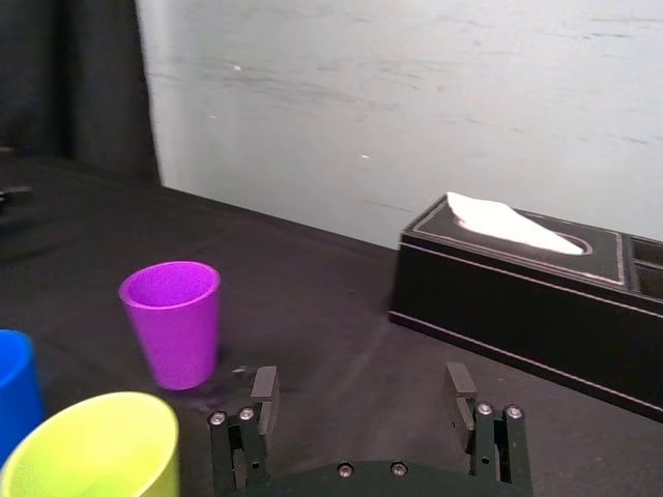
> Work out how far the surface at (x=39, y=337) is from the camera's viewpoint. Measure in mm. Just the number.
348
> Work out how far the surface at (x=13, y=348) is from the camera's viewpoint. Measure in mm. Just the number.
232
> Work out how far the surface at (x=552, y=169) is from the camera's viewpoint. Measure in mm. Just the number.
626
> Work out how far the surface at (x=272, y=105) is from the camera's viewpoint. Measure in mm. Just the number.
846
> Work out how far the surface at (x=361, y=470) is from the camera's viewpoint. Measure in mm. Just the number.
119
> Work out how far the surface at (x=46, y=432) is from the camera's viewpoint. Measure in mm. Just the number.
175
